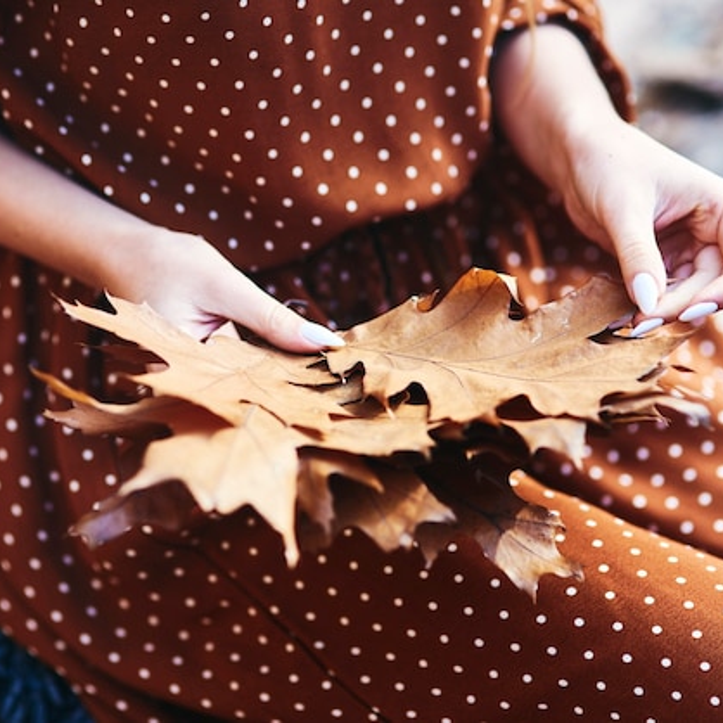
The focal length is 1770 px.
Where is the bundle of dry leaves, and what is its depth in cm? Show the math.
Pixel: (377, 421)
Edges: (51, 415), (699, 405)
Apparent size = √((699 - 51)² + (415 - 405)²) = 648 px
Physical size ≈ 33.0 cm
Distance from the camera = focal length × physical size / apparent size = 1770 × 33.0 / 648 = 90.1 cm
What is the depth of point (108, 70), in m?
1.082
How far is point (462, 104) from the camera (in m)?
1.126
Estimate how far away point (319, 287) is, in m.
1.144
